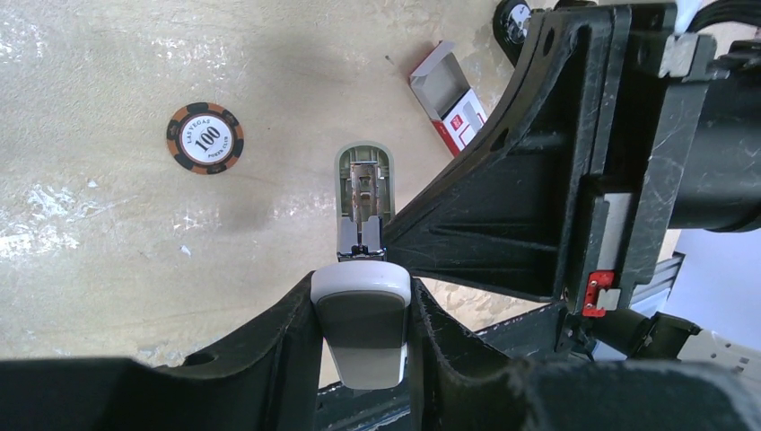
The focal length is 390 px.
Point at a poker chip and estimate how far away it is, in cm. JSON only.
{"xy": [205, 130], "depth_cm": 21.1}
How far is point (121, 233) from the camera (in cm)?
20.6
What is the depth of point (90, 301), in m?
0.208
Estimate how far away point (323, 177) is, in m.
0.263
